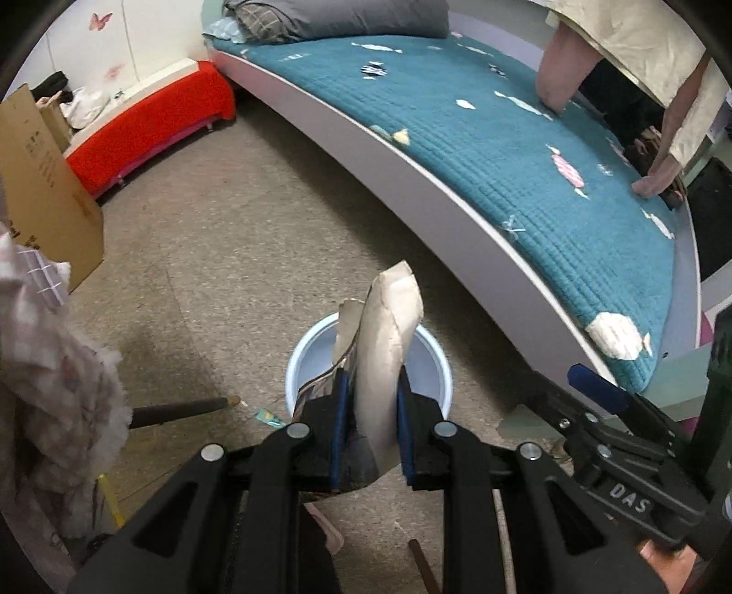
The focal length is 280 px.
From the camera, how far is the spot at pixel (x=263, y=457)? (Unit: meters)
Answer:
Approx. 0.062 meters.
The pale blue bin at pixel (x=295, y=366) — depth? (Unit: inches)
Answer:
Approx. 15.7 inches.
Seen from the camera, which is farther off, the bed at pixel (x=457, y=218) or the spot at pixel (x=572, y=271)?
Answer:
The bed at pixel (x=457, y=218).
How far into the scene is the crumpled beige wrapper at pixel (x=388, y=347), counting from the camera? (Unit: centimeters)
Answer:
Approx. 10.1 centimeters.
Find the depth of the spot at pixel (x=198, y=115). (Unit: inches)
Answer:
Approx. 33.4 inches.
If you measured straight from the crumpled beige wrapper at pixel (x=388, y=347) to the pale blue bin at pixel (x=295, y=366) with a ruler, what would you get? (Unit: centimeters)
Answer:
Approx. 32.8 centimeters.
